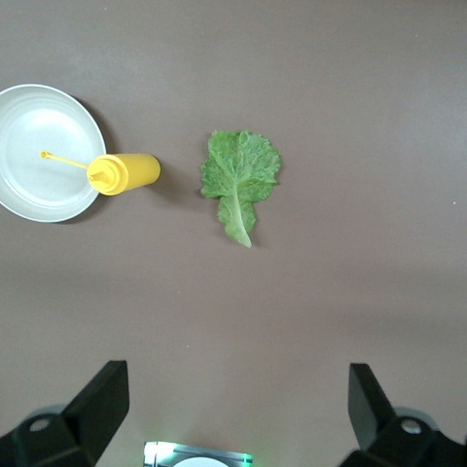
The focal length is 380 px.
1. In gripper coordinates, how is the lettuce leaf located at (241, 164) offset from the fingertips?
Left 23 mm, then up 117 mm, then forward 414 mm.
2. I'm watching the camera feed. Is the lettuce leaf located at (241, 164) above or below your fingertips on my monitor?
Above.
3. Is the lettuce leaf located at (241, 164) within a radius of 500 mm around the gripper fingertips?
Yes.
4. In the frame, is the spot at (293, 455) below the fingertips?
Yes.
